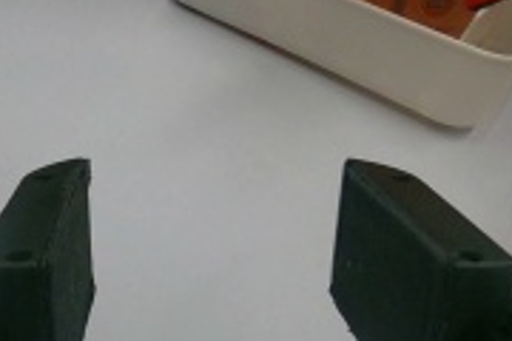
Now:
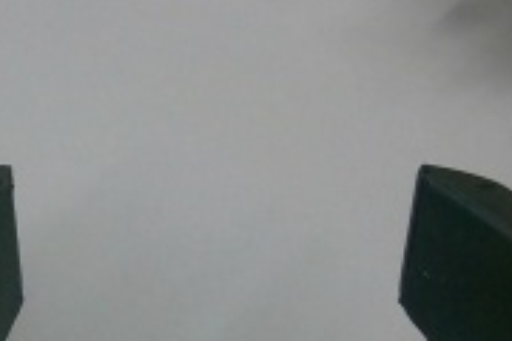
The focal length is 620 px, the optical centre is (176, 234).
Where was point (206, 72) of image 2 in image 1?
[114, 331]
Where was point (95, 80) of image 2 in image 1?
out of view
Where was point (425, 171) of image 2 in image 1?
on the gripper
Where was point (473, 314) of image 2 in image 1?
on the gripper
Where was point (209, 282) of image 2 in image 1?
out of view
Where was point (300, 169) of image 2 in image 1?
out of view
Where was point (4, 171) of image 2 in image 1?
on the gripper
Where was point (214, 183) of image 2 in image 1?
out of view
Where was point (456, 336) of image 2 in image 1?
on the gripper
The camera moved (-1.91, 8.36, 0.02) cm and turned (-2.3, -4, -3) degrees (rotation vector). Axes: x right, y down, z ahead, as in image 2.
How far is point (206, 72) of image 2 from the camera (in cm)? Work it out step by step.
In image 1: (114, 331)
Lens distortion: small
Corrected for the turn = (114, 331) rotated by (2.3, 4, 3) degrees = (153, 303)
Disparity in y = 303 - 72 = 231 px
Pixels from centre = 303 - 234 = 69 px
Depth = (focal length * move down - pixels from centre * move ahead) / disparity = (620 * 8.36 - 69 * 0.02) / 231 = (5183.2 - 1.38) / 231 = 5181.82 / 231 = 22.4 cm
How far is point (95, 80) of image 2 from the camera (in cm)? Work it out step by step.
In image 1: out of view, so can't triangulate
Depth ~ 21.1 cm
